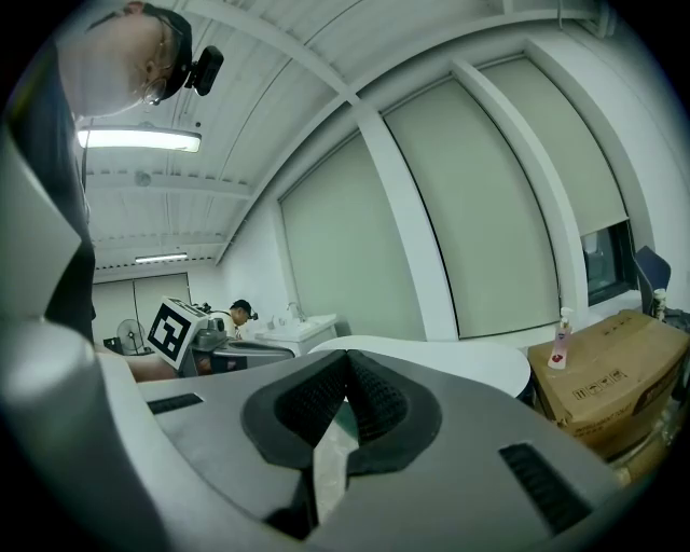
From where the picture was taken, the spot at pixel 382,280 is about 1.40 m away.
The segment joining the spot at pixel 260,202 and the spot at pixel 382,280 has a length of 2.32 m.
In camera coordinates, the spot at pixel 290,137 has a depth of 1.45 m.
